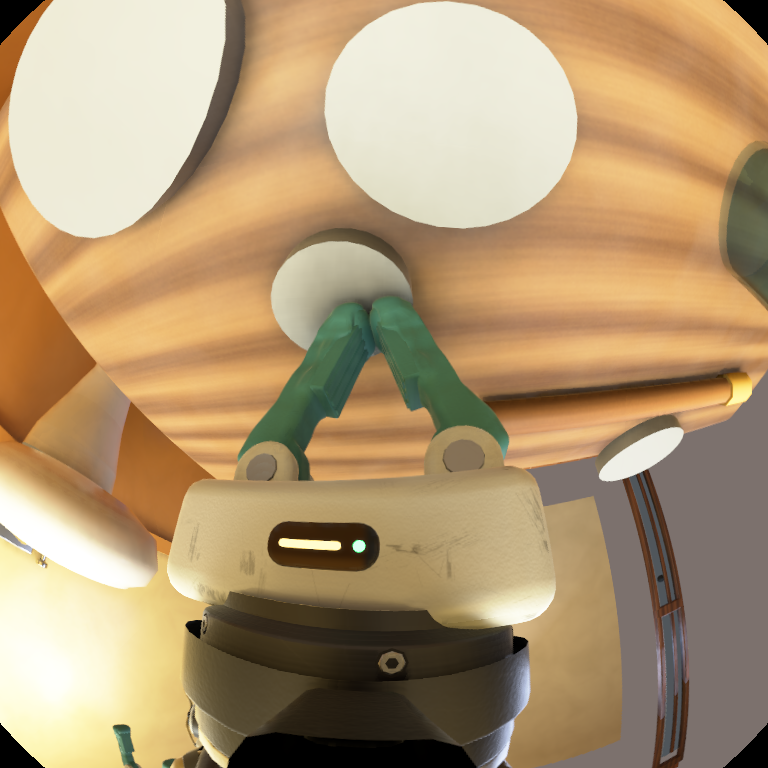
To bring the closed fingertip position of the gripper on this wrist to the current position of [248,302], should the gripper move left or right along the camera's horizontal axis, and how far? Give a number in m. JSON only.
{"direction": "left", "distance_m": 0.058}

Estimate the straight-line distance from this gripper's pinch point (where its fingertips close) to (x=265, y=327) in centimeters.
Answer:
5.7

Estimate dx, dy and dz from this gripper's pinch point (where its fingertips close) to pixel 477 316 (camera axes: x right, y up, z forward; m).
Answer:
(0.047, 0.006, 0.013)

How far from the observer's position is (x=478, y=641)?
3.2cm

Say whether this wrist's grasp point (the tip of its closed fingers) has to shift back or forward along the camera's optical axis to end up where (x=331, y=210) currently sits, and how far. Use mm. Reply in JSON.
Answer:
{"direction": "back", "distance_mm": 21}

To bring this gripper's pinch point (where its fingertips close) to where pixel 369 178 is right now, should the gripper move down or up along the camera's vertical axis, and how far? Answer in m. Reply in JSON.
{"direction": "up", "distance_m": 0.036}

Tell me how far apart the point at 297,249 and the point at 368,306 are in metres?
0.04

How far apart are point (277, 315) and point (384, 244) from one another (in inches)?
2.01

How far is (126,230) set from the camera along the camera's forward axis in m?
0.09

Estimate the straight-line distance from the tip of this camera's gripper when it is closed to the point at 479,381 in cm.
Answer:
7.7

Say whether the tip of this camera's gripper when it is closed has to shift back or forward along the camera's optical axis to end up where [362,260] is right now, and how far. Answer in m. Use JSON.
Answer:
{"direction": "back", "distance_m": 0.020}

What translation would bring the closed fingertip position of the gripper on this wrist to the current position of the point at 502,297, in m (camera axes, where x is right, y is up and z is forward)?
(0.056, 0.013, 0.005)

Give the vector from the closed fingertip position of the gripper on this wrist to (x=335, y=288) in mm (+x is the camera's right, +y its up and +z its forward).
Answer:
(-14, 10, -11)

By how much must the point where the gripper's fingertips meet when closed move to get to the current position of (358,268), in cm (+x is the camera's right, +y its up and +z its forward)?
(-0.5, 1.6, -1.7)

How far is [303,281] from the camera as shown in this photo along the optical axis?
0.11 m

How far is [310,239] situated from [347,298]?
0.03m

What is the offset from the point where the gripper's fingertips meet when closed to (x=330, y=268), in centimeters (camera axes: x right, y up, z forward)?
(-1.5, 1.6, -1.7)

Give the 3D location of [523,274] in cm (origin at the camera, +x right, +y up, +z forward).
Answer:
(5.9, 4.6, 11.6)

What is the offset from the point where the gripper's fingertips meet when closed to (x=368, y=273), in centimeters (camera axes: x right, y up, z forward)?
(-0.1, 1.4, -1.6)

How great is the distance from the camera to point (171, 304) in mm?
127
